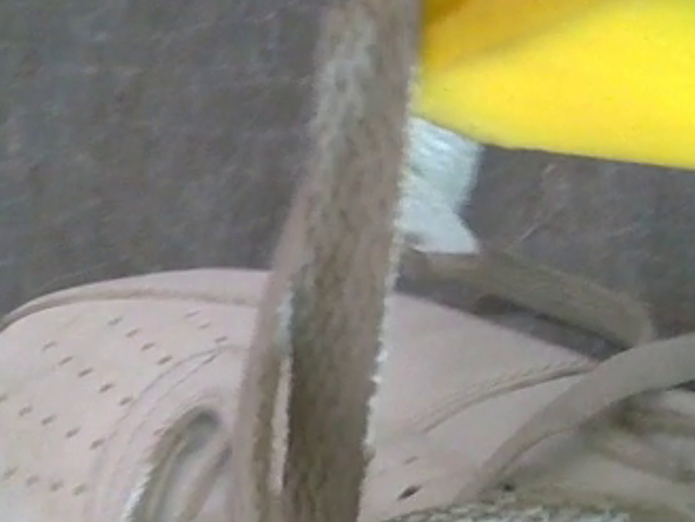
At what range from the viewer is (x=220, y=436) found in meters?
0.146

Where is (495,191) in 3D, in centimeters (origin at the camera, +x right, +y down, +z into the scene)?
(3.9, -1.8, 22.4)

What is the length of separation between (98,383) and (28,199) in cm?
11.4

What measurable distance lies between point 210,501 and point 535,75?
0.357ft

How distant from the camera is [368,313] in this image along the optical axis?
59 mm

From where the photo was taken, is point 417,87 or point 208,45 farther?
point 208,45

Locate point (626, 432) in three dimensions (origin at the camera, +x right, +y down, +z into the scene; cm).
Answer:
(4.5, 2.8, 13.2)

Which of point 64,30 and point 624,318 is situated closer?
point 624,318

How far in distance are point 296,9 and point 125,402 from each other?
0.482 ft

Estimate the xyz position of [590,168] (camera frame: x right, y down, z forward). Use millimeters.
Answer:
(63, -24, 221)

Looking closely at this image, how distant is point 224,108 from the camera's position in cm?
25.4

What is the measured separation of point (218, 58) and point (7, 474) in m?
0.146

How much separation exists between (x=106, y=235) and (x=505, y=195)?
4.60 inches

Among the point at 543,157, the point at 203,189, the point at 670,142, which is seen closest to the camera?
the point at 670,142

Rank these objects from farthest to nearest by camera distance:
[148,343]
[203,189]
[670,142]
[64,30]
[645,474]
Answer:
[64,30] → [203,189] → [148,343] → [645,474] → [670,142]

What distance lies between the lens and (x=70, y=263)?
0.248 meters

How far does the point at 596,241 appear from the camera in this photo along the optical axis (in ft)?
0.698

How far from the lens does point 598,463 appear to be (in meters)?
0.127

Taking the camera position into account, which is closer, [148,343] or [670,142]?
[670,142]

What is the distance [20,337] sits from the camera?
0.187 m

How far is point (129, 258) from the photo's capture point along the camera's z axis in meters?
0.244

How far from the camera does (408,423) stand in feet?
0.482
